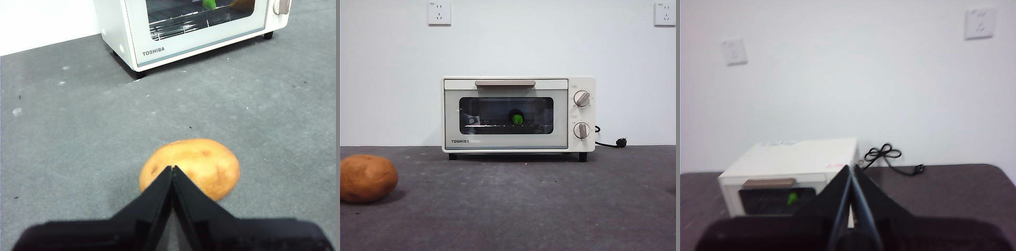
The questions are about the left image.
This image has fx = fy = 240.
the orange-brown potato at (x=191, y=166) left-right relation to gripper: right
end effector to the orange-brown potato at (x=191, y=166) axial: 6 cm
